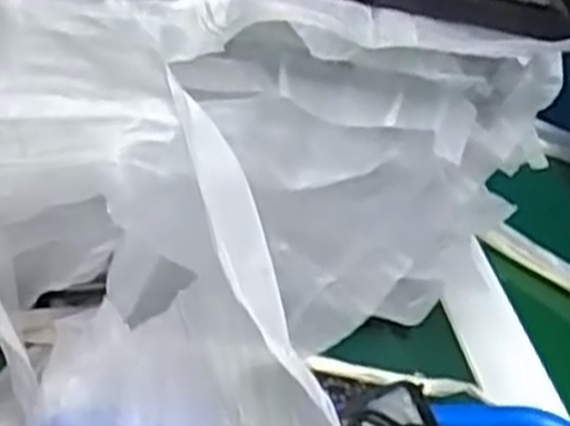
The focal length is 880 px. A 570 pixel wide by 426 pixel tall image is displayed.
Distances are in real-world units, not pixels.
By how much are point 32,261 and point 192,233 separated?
8.4cm

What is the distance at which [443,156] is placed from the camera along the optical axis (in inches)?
13.96

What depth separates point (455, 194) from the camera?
38.9 centimetres

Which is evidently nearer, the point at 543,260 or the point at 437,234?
the point at 437,234

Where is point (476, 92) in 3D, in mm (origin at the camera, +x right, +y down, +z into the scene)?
(75, -48, 352)

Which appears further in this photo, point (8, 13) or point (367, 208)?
point (367, 208)

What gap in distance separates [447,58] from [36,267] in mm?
196

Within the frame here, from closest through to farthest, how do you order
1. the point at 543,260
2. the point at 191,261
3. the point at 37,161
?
the point at 37,161 → the point at 191,261 → the point at 543,260

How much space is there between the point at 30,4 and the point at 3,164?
2.33 inches

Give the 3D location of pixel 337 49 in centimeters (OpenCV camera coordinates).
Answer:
(1.9, -5.9, 31.8)

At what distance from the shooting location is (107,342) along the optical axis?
0.36m

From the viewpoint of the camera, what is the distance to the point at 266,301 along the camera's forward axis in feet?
1.05

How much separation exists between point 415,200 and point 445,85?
0.06 meters

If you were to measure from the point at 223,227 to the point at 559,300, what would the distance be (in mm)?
283

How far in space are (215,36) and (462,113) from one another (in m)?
0.11

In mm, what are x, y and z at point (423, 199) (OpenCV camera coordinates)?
(60, -6, 390)

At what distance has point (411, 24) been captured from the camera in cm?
31.6

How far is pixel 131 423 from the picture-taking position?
0.32m

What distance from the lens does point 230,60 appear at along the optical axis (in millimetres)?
343

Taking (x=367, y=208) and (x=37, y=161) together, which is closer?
(x=37, y=161)

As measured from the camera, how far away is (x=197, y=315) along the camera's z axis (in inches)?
15.08

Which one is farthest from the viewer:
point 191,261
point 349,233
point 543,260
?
point 543,260

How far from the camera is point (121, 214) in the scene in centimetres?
32.8
